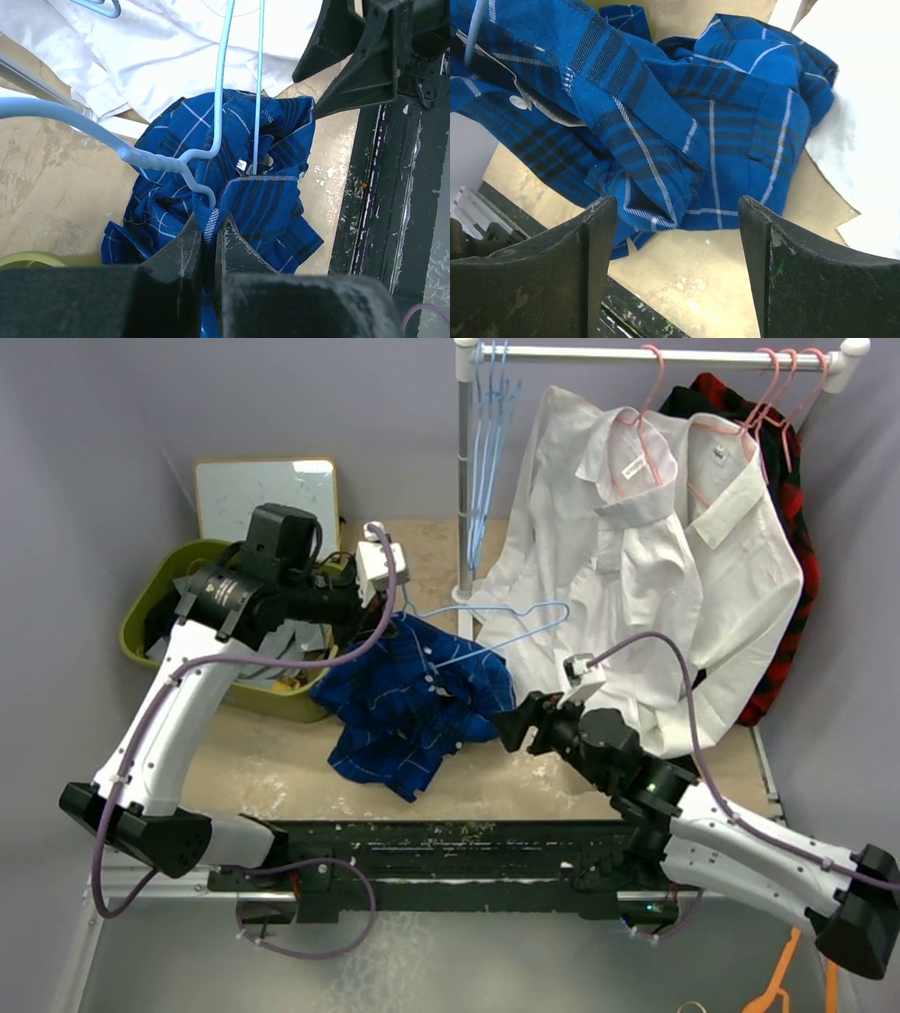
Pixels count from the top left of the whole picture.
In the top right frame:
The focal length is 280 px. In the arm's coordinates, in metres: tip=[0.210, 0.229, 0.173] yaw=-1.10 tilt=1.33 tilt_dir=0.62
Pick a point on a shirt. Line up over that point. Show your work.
Shirt: at (717, 127)
Spot straight below the gripper: (726, 224)
Gap right in the picture ≈ 0.012 m, ignoring height (the point only appears left of the landing spot because of the viewpoint)
Gap up in the picture ≈ 0.061 m
Picture right, in the arm's axes = (cos(yaw), sin(yaw)) = (cos(-1.10), sin(-1.10)) = (0.454, -0.891)
Picture up, in the arm's axes = (-sin(yaw), cos(yaw)) = (0.891, 0.454)
Move = gap right × picture right + gap up × picture up = 0.012 × (0.454, -0.891) + 0.061 × (0.891, 0.454) = (0.060, 0.017) m
New position = tip + move = (0.210, 0.229) + (0.060, 0.017) = (0.270, 0.246) m
Length of the move = √(0.060² + 0.017²) = 0.062 m
Already lined up (within 0.02 m)? 0.062 ≥ 0.02, so no
